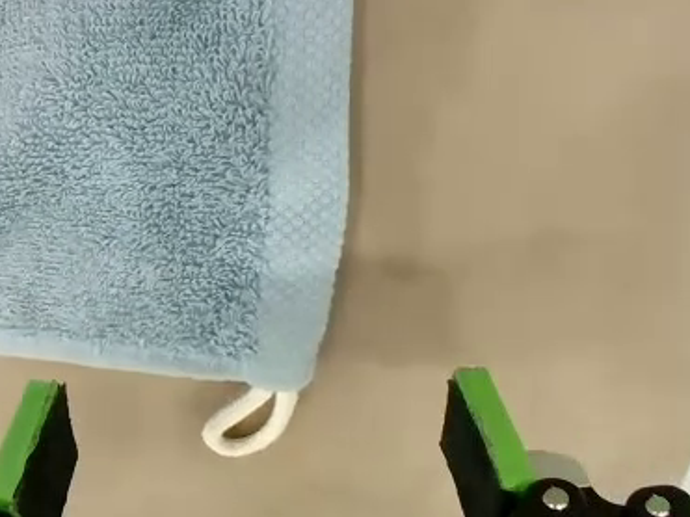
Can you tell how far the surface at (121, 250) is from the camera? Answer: About 0.155 m from the camera.
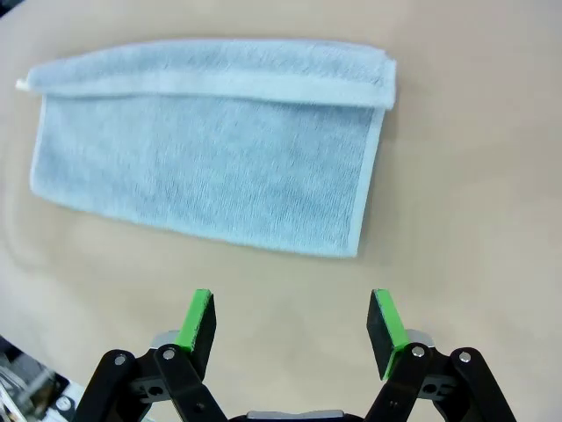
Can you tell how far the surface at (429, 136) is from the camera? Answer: About 0.204 m from the camera.
